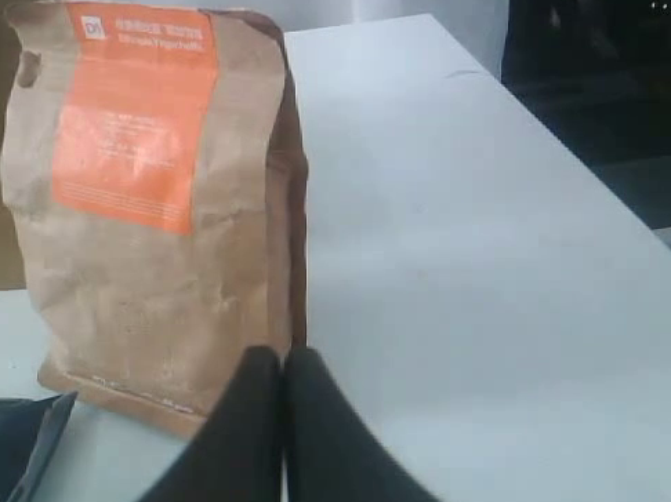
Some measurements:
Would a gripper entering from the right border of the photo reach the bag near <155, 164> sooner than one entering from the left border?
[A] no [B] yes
[A]
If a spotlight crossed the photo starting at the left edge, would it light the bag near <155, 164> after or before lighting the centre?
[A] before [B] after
[A]
